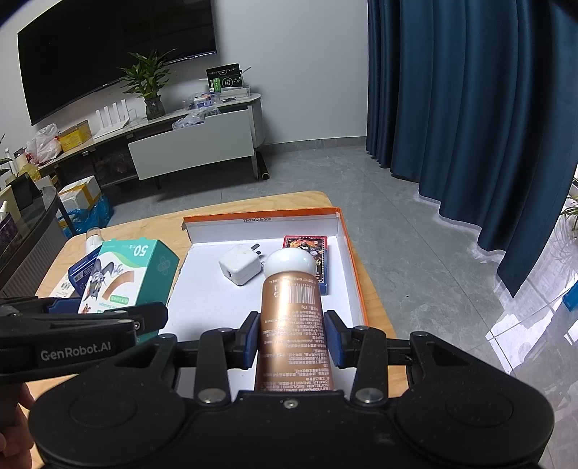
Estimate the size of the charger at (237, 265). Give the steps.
Real size ≈ 5.2 cm
Endpoints: (224, 275), (258, 251)
Size in pixels = √((258 − 224)² + (275 − 251)²) = 42 px
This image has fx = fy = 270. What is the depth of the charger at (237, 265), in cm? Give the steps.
Distance = focal length × real size ÷ size in pixels = 270 × 5.2 ÷ 42 = 33.4 cm
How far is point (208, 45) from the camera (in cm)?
112.2
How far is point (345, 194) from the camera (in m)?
1.264
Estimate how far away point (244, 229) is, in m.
0.386
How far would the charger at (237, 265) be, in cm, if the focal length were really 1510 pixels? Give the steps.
Distance = focal length × real size ÷ size in pixels = 1510 × 5.2 ÷ 42 = 187.0 cm
